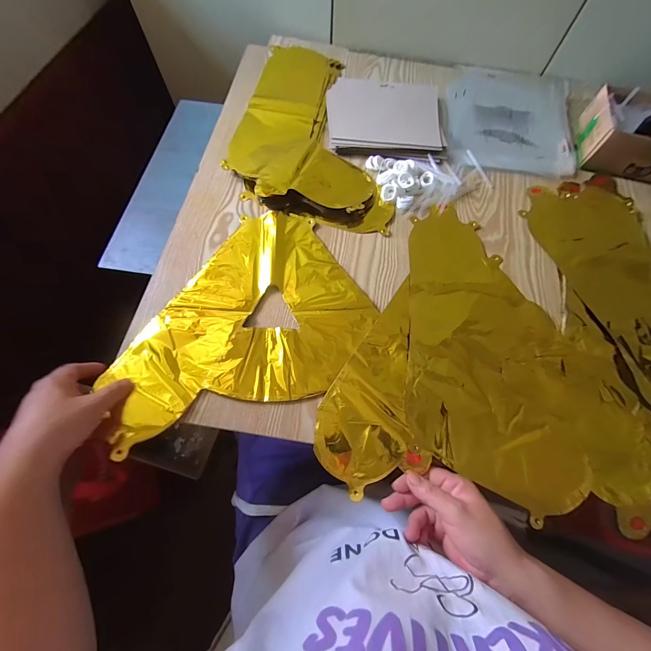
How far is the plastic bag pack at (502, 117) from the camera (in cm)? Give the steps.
Endpoints: (445, 126), (570, 126)
Physical span ≈ 23.9 cm
Apparent span = 570 − 445 = 125 px
Focal length ≈ 300 px
Distance = focal length × physical span / apparent span = 300 × 23.9 / 125 = 57.4 cm
